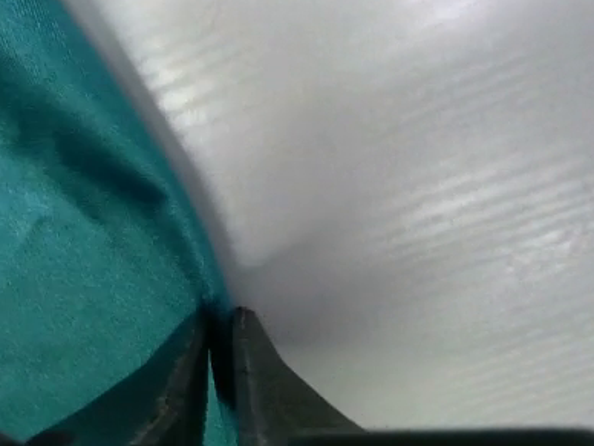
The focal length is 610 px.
| camera depth of the surface at <287, 380> | 9.8 cm |
| estimated depth of the surface at <562, 264> | 14.4 cm |
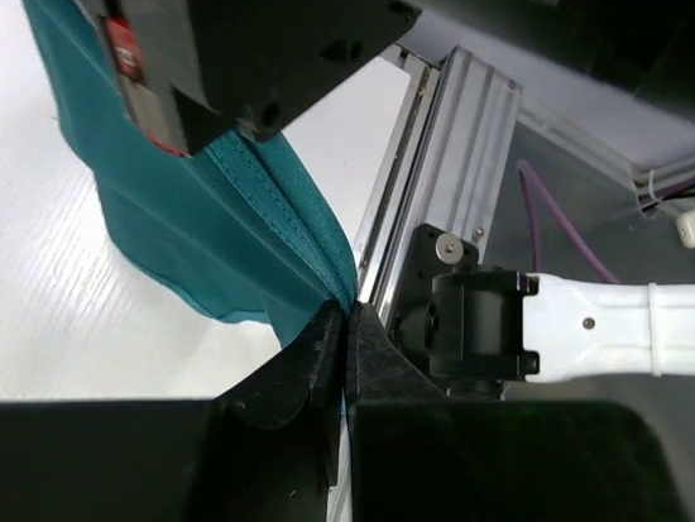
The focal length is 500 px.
| camera depth of the surface at <228, 103> | 6.3 cm |
| estimated depth of the surface at <310, 359> | 9.6 cm |
